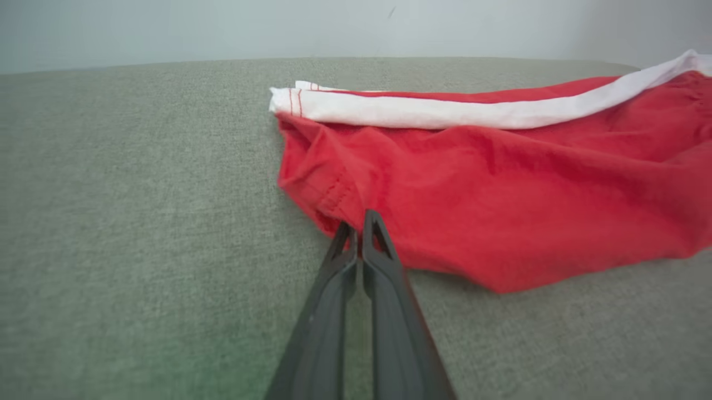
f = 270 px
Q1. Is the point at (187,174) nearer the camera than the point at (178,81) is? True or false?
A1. true

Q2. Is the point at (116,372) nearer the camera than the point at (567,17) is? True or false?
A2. true

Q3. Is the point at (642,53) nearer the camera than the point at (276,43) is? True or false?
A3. false

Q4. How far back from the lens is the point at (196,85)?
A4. approximately 18.2 centimeters

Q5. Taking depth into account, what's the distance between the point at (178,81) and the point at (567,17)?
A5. approximately 63.6 centimeters

